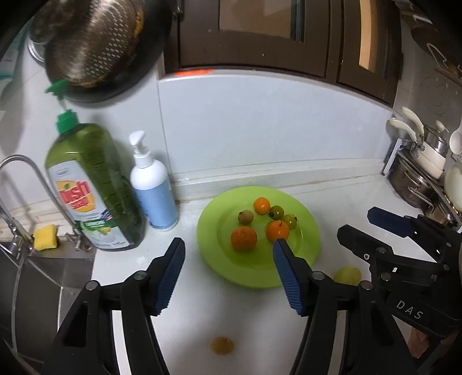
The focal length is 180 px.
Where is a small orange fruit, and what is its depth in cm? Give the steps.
Pixel: (244, 236)
Edge pixels: (230, 238), (256, 238)
Size in the image = 256 - 230 = 26 px
Real size: about 4.2 cm
Depth = focal length * real size / size in the image = 180 * 4.2 / 26 = 29.1 cm
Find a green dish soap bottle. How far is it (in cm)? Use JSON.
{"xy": [82, 163], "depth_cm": 15.5}
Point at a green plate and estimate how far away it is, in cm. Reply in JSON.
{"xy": [252, 268], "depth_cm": 25.8}
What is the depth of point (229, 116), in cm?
29.2
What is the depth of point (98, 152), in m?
0.17
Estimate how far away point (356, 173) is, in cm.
45.7
